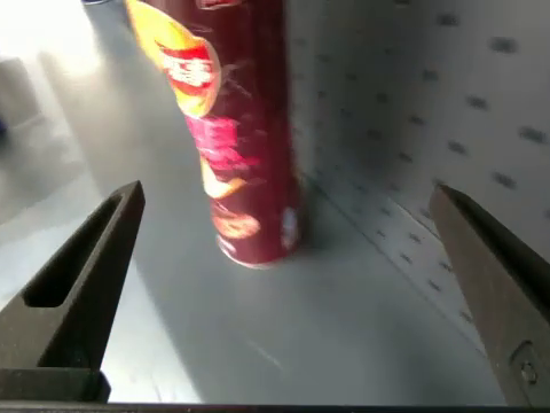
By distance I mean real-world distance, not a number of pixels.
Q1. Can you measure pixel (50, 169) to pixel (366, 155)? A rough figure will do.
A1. approximately 0.30 m

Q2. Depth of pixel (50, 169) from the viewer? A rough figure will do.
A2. approximately 0.36 m

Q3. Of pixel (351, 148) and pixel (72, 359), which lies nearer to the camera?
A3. pixel (72, 359)

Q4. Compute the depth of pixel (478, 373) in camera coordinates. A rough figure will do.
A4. approximately 0.23 m

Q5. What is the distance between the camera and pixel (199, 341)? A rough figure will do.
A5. approximately 0.25 m

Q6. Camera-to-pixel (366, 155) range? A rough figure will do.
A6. approximately 0.24 m

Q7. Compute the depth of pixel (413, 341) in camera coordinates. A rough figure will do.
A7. approximately 0.24 m

